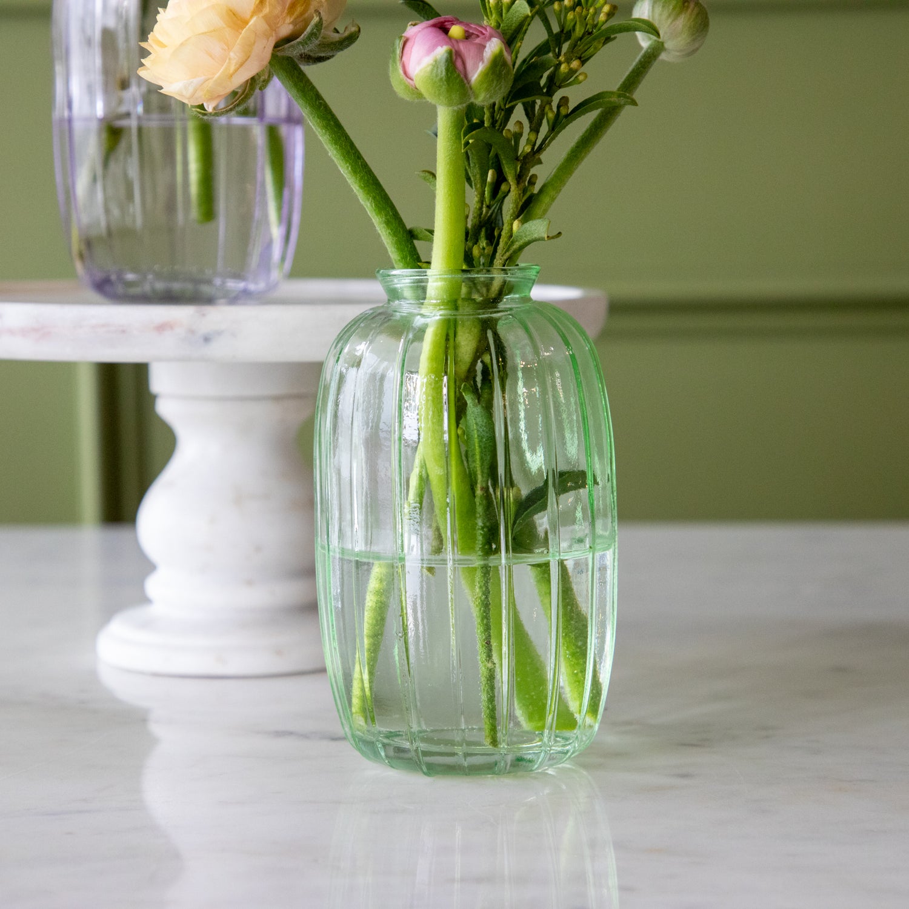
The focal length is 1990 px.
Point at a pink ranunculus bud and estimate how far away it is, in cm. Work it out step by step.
Pixel: (452, 63)
Edges: (392, 59), (511, 66)
Size in the image = sqrt((511 - 392)**2 + (66 - 59)**2) = 119 px
Actual size ~ 2.7 cm
Depth = focal length * actual size / size in the image = 1990 * 2.7 / 119 = 45.2 cm
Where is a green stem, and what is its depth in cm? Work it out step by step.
Pixel: (349, 162)
Edges: (276, 54), (416, 265)
Size in the image = sqrt((416 - 276)**2 + (265 - 54)**2) = 253 px
Actual size ~ 6.3 cm
Depth = focal length * actual size / size in the image = 1990 * 6.3 / 253 = 49.6 cm
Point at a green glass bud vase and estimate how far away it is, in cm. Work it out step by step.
Pixel: (465, 528)
Edges: (457, 274), (472, 772)
Size in the image = sqrt((472 - 457)**2 + (772 - 274)**2) = 498 px
Actual size ~ 12.4 cm
Depth = focal length * actual size / size in the image = 1990 * 12.4 / 498 = 49.6 cm
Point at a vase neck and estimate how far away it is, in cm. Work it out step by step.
Pixel: (458, 287)
Edges: (385, 289), (532, 285)
Size in the image = sqrt((532 - 385)**2 + (289 - 285)**2) = 147 px
Actual size ~ 3.6 cm
Depth = focal length * actual size / size in the image = 1990 * 3.6 / 147 = 48.7 cm
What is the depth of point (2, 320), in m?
0.576
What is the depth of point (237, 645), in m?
0.613
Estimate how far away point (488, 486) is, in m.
0.485
